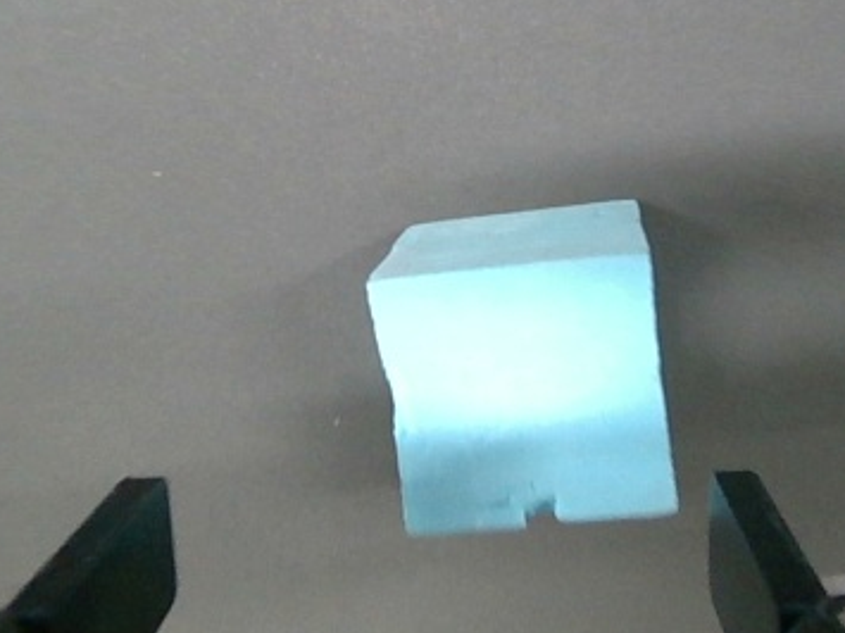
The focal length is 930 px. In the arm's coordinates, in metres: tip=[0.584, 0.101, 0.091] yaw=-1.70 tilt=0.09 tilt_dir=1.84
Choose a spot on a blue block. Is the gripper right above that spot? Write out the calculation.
Blue block: at (512, 320)
Going straight down, the gripper lands at: (468, 453)
Offset right in the picture ≈ 0.010 m
Offset up in the picture ≈ 0.030 m
Picture right, in the arm's axes = (cos(yaw), sin(yaw)) = (cos(-1.70), sin(-1.70)) = (-0.129, -0.992)
Picture up, in the arm's axes = (-sin(yaw), cos(yaw)) = (0.992, -0.129)
Move = offset right × picture right + offset up × picture up = 0.010 × (-0.129, -0.992) + 0.030 × (0.992, -0.129) = (0.028, -0.014) m
Goal = tip + move = (0.584, 0.101) + (0.028, -0.014) = (0.612, 0.087) m
Length of the move = √(0.028² + (-0.014)²) = 0.031 m
Lined up (within 0.02 m)? 0.031 ≥ 0.02, so no
